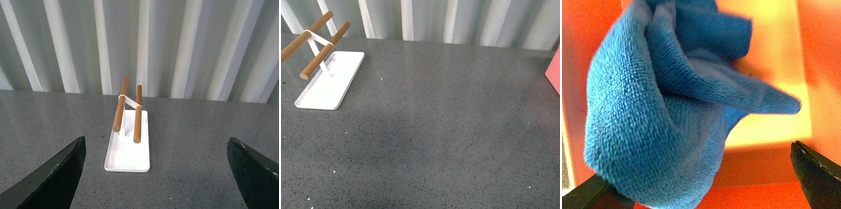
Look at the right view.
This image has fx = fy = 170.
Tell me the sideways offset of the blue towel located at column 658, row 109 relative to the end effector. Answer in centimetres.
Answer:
Roughly 2.5 centimetres to the left.
